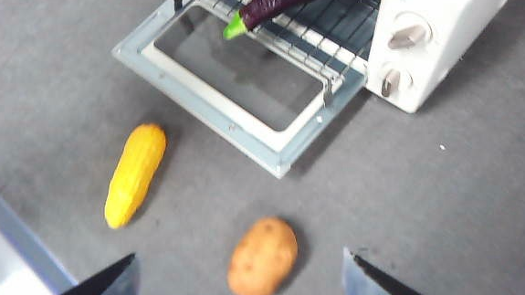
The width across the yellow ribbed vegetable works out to 4cm.
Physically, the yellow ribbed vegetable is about 14cm in length.
